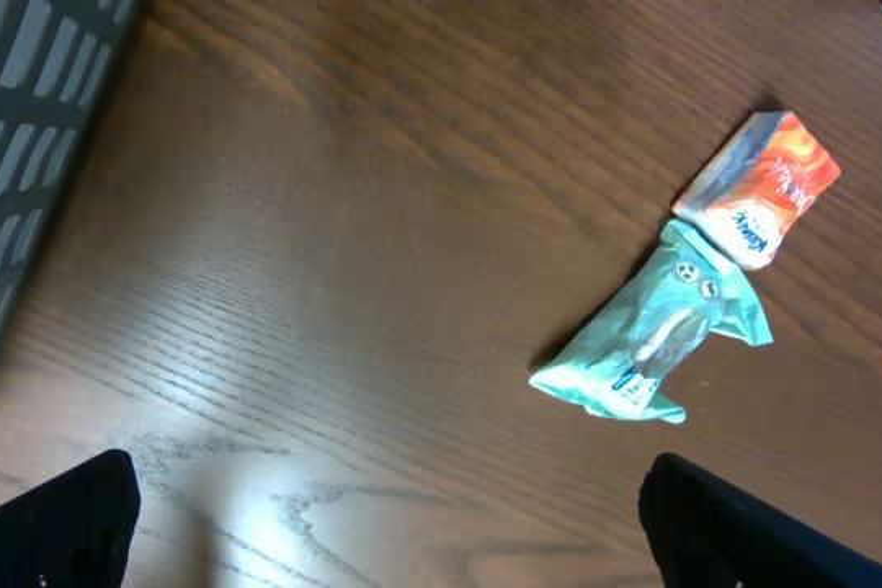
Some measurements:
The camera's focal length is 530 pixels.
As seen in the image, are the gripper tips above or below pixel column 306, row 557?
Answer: above
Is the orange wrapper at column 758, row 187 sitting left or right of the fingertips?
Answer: right
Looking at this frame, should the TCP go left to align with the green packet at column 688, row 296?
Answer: no
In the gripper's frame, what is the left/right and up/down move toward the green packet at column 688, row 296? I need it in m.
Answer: right: 0.16 metres / down: 0.05 metres
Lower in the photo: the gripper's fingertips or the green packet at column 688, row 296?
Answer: the gripper's fingertips
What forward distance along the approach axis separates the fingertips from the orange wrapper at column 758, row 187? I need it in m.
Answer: 0.20 metres
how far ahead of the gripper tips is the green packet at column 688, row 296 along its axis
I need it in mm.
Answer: 184 millimetres
